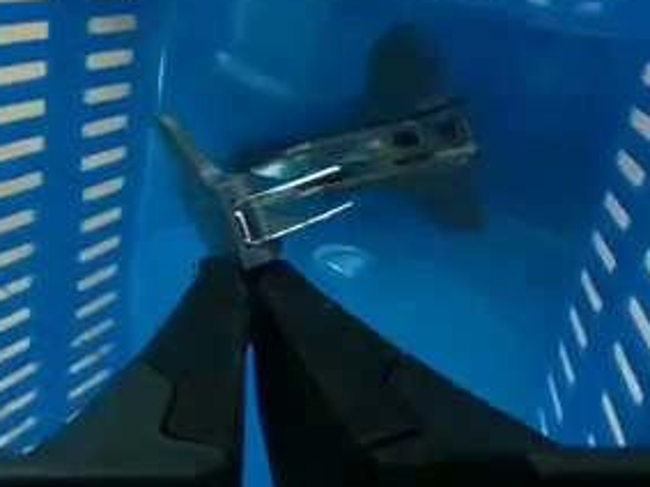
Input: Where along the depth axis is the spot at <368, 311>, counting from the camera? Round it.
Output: 16 centimetres
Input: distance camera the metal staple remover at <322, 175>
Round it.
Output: 15 centimetres
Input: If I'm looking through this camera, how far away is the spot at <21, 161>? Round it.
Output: 13 centimetres
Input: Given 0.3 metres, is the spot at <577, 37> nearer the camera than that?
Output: yes
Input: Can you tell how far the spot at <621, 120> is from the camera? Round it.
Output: 13 centimetres
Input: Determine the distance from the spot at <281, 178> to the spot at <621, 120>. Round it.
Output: 6 centimetres
